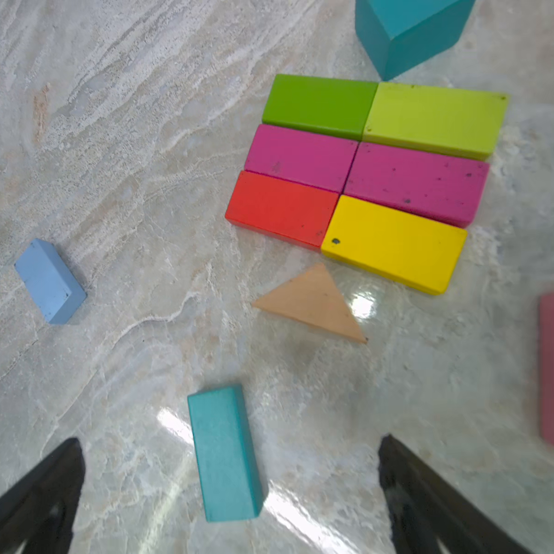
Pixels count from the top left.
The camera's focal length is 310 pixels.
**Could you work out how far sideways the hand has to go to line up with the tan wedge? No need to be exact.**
4 cm to the right

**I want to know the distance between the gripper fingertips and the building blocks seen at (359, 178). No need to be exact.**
approximately 14 cm

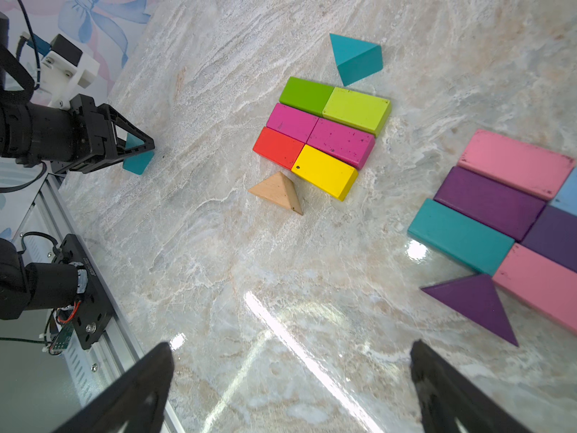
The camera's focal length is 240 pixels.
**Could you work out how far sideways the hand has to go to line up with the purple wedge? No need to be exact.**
12 cm to the right

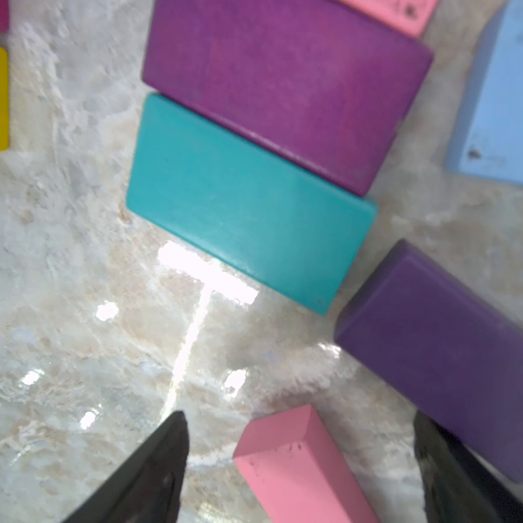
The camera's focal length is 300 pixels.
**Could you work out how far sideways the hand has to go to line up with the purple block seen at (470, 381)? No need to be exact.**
4 cm to the right

